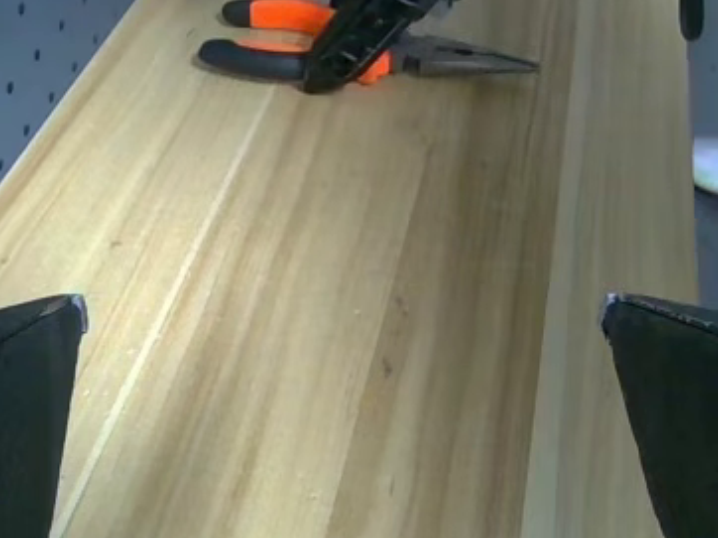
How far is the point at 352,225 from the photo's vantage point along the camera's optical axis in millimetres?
340

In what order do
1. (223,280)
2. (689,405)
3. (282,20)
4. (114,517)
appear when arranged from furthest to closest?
(282,20), (223,280), (114,517), (689,405)

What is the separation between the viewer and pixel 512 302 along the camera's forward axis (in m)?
0.316

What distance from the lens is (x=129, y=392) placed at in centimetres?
28.2

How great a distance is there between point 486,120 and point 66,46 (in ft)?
0.671

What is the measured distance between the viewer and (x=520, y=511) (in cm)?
26.1

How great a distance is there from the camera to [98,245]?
12.63 inches

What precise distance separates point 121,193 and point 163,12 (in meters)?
0.139

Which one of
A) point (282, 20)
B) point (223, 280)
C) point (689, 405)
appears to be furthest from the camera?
point (282, 20)

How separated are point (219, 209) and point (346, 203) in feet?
0.185

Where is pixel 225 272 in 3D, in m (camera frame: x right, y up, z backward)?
(-0.056, -0.002, -0.320)

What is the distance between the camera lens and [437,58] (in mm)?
396

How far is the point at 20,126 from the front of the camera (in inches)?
12.87

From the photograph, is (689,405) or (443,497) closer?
(689,405)

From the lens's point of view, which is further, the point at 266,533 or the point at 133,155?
the point at 133,155

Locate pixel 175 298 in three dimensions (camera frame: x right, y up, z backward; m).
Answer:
(-0.074, -0.012, -0.309)

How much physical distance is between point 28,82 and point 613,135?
269 mm

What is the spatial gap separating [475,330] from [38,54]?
22.2 centimetres

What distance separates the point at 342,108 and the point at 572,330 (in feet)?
0.523

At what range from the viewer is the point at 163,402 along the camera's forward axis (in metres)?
0.281

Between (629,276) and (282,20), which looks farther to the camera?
(282,20)

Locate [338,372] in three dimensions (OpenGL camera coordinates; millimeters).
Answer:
(-8, -39, -294)

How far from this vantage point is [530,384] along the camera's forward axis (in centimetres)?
29.1
